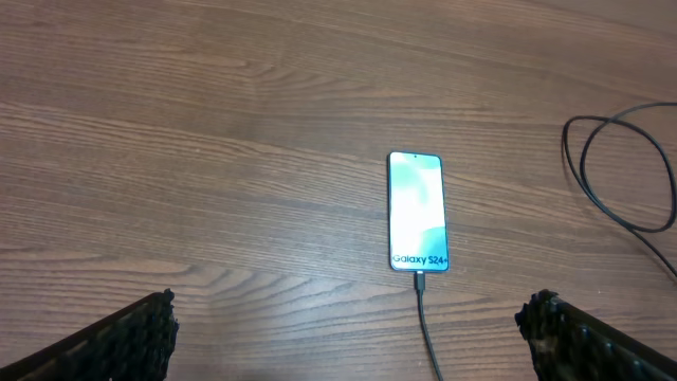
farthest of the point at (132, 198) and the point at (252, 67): point at (252, 67)
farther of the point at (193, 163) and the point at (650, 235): point at (650, 235)
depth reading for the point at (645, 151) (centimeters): 56.2
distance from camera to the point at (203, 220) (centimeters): 40.2
